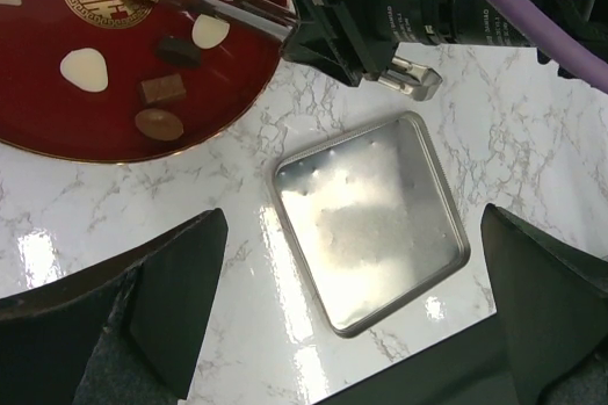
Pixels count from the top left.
Between the red dish at (30, 109) and the image centre, which has the smaller pixel x-coordinate, the object or the centre?
A) the centre B) the object
B)
If you faced the camera, which of your ears, left or right, would be nearer to the red dish at (30, 109)?
A) left B) right
B)
